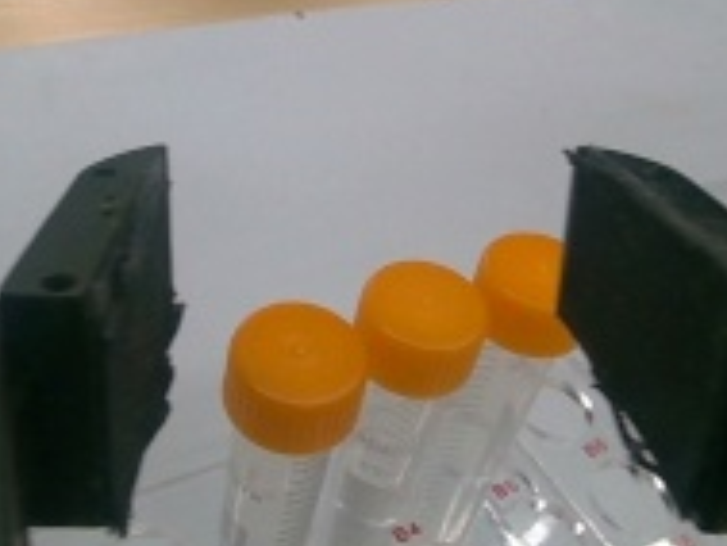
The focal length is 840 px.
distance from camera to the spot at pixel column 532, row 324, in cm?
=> approximately 14.3 cm
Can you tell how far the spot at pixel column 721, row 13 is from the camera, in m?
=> approximately 0.556 m
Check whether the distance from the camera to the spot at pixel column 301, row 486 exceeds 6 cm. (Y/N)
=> Y
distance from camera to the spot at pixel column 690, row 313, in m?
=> approximately 0.081 m
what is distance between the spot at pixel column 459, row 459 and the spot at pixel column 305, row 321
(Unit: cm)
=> approximately 6.2 cm
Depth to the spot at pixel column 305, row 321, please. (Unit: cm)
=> approximately 12.7 cm
